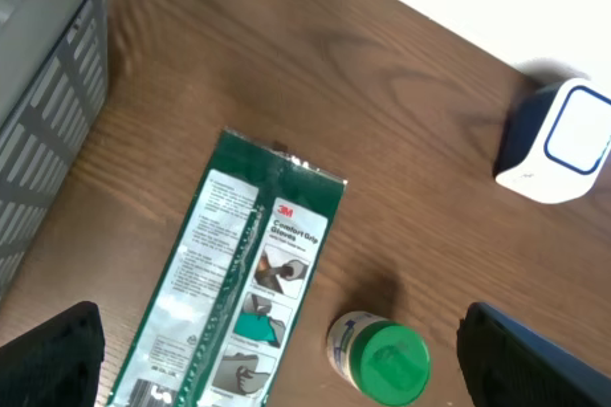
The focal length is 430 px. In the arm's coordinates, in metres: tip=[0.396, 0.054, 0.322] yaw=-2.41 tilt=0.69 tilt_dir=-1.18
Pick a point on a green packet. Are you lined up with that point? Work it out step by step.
Green packet: pixel (214, 333)
Where the gripper would land, going straight down: (184, 271)
Gap right in the picture ≈ 0.029 m
Gap up in the picture ≈ -0.054 m
Picture right, in the arm's axes = (cos(yaw), sin(yaw)) = (cos(-2.41), sin(-2.41)) = (-0.744, -0.668)
Picture up, in the arm's axes = (-sin(yaw), cos(yaw)) = (0.668, -0.744)
Move = gap right · picture right + gap up · picture up = 0.029 · (-0.744, -0.668) + (-0.054) · (0.668, -0.744) = (-0.058, 0.021) m
Target = tip + move = (0.396, 0.054) + (-0.058, 0.021) = (0.338, 0.075) m
Distance to move = √((-0.058)² + 0.021²) = 0.062 m
Lined up (within 0.02 m)? 0.062 ≥ 0.02, so no
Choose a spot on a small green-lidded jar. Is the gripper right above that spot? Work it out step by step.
Small green-lidded jar: pixel (378, 353)
Where the gripper would land, going straight down: (184, 271)
Gap right in the picture ≈ 0.157 m
Gap up in the picture ≈ -0.063 m
Picture right, in the arm's axes = (cos(yaw), sin(yaw)) = (cos(-2.41), sin(-2.41)) = (-0.744, -0.668)
Picture up, in the arm's axes = (-sin(yaw), cos(yaw)) = (0.668, -0.744)
Move = gap right · picture right + gap up · picture up = 0.157 · (-0.744, -0.668) + (-0.063) · (0.668, -0.744) = (-0.159, -0.058) m
Target = tip + move = (0.396, 0.054) + (-0.159, -0.058) = (0.237, -0.004) m
Distance to move = √((-0.159)² + (-0.058)²) = 0.169 m
Lined up (within 0.02 m)? 0.169 ≥ 0.02, so no
